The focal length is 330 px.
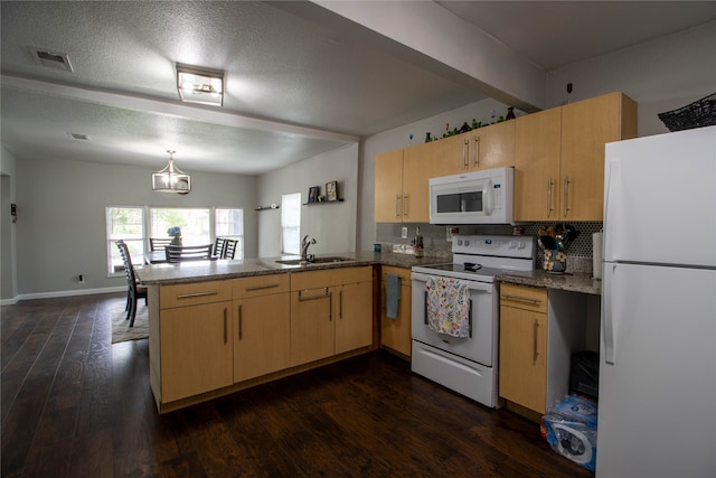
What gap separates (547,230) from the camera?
2.48 metres

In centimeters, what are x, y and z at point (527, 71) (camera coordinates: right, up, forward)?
(128, 127, 252)

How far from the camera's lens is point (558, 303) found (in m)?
2.03

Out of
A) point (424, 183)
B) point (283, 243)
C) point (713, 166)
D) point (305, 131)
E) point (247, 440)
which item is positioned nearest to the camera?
point (713, 166)

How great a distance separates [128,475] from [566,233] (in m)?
2.98

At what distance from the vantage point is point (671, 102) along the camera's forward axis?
2088 mm

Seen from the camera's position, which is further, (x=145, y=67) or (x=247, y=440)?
(x=145, y=67)

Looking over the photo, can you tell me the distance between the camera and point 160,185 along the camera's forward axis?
16.2 feet

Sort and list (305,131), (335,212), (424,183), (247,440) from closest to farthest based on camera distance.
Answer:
(247,440) < (424,183) < (305,131) < (335,212)

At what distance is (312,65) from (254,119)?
146 cm

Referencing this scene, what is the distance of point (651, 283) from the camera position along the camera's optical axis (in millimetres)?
1473

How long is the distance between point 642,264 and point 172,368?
2.67 meters

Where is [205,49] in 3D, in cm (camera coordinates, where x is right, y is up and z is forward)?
(-104, 129, 227)

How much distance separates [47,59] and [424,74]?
275 cm

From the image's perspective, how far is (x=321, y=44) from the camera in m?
2.24

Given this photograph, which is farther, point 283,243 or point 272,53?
point 283,243

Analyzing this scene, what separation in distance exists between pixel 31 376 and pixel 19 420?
81cm

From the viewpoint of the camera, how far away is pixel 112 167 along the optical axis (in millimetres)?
6277

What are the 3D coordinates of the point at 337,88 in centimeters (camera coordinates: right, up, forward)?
(-18, 133, 296)

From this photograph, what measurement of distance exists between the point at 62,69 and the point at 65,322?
328 cm

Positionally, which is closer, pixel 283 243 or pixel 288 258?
pixel 288 258

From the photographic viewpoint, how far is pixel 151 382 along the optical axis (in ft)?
8.14

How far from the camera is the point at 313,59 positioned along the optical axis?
2447 millimetres
